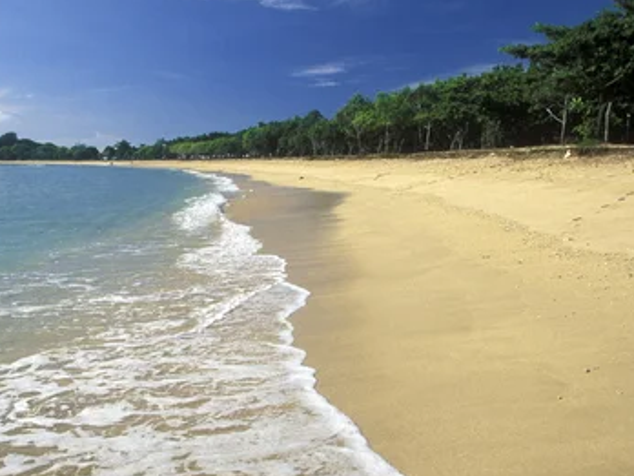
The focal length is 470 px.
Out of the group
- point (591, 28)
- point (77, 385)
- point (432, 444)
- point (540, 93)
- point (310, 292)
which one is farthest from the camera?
point (540, 93)

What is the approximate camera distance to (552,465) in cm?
317

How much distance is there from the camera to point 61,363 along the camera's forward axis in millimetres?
5054

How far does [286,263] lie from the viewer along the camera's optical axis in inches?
396

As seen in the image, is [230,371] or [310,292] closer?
[230,371]

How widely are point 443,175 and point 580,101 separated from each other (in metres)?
14.3

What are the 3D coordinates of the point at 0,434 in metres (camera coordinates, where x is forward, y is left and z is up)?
(3.72, 2.64, -1.64)

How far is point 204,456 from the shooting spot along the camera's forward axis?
11.2ft

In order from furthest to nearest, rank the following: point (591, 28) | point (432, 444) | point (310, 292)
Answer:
point (591, 28), point (310, 292), point (432, 444)

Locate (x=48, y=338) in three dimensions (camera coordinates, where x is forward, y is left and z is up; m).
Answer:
(5.81, 3.49, -1.30)

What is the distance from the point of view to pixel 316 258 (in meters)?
10.4

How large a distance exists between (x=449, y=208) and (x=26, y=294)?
11899 mm

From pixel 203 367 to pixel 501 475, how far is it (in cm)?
294

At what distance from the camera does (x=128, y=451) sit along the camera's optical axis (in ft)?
11.5

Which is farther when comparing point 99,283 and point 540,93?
point 540,93

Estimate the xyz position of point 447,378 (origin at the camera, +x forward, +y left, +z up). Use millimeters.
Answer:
(4443, -1108, -1227)

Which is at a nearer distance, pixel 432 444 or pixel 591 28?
pixel 432 444

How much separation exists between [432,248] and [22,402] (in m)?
7.53

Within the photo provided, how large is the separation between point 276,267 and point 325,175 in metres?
35.2

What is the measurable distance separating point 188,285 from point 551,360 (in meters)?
5.81

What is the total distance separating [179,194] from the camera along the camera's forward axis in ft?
112

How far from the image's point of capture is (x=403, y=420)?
3.85 metres

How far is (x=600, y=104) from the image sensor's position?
31565mm
